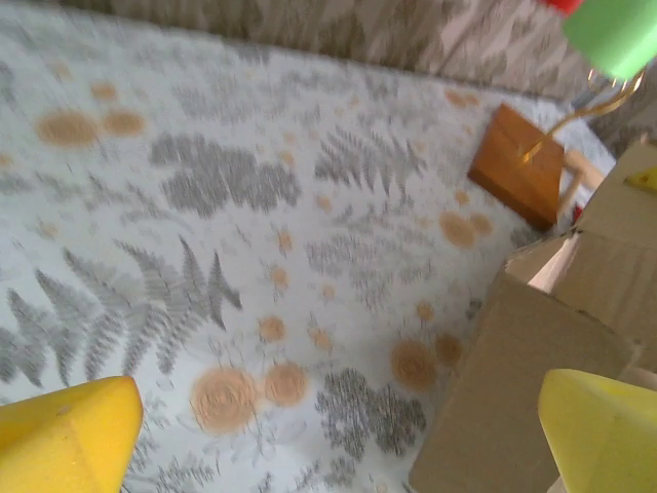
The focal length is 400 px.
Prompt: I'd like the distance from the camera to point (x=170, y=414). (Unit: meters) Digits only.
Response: 0.232

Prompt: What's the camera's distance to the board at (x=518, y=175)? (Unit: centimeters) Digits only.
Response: 51.0

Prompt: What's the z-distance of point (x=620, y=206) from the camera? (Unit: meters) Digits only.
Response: 0.222

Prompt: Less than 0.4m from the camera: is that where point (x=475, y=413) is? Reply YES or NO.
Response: YES

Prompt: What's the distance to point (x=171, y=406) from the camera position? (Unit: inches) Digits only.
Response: 9.2

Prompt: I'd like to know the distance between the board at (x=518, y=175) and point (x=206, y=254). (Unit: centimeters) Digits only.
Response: 40.7

